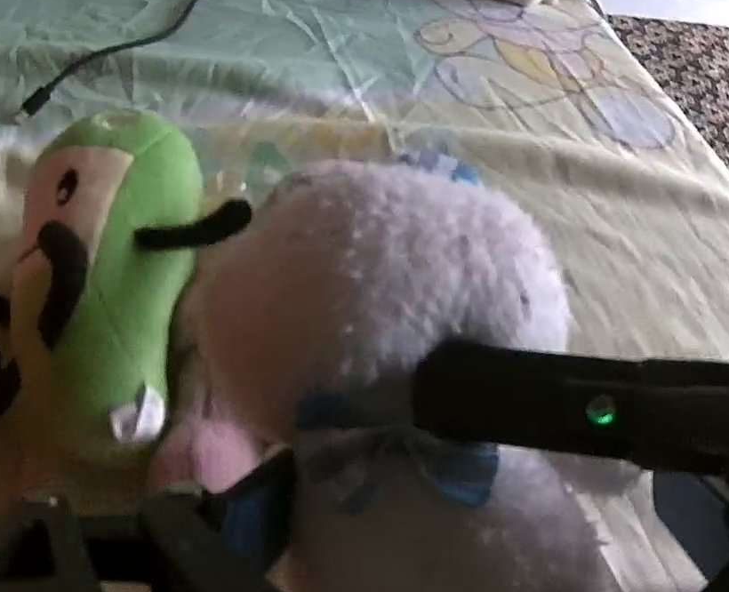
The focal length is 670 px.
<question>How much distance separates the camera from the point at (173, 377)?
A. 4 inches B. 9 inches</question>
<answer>B</answer>
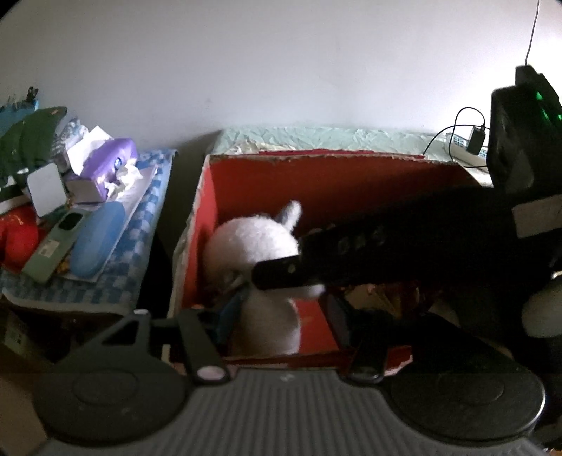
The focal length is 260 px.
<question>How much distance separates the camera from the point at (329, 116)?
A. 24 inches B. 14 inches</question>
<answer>A</answer>
